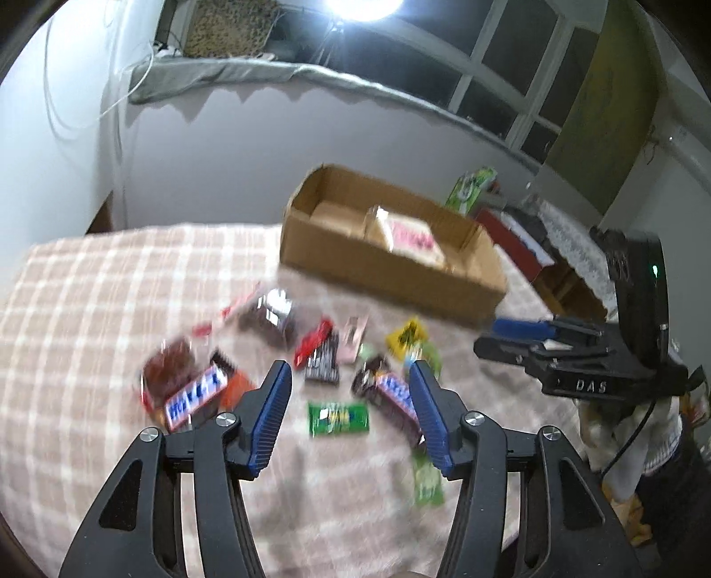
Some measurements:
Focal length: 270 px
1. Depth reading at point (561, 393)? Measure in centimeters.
11.3 centimeters, roughly.
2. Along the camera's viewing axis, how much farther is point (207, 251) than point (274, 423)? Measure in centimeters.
That's about 17.4 centimeters.
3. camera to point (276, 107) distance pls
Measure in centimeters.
About 52.1 centimeters from the camera.
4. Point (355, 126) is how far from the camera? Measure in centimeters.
Close to 62.5 centimeters.
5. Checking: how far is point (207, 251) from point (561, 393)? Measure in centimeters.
The distance is about 32.7 centimeters.
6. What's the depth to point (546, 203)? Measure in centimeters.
Around 101.0 centimeters.
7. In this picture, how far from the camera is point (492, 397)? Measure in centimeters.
The depth is 23.9 centimeters.
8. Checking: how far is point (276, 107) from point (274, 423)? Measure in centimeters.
Approximately 67.2 centimeters.
